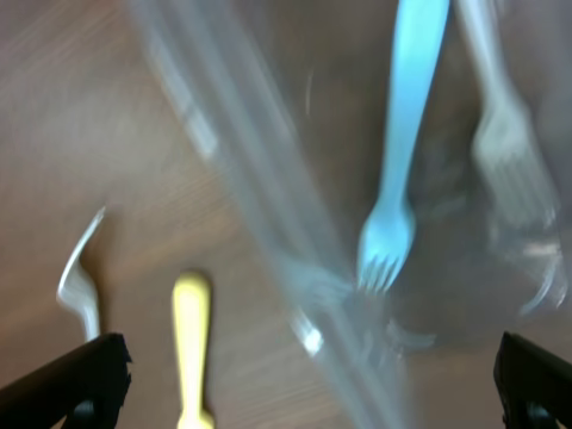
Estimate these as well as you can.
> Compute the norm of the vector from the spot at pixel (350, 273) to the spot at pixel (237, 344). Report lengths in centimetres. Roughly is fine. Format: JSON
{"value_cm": 9}
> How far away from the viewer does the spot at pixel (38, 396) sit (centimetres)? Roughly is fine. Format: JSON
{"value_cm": 7}
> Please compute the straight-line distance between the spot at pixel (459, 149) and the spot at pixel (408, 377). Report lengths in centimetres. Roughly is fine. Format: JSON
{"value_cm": 15}
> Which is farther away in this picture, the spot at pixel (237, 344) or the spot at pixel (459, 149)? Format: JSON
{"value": "spot at pixel (237, 344)"}
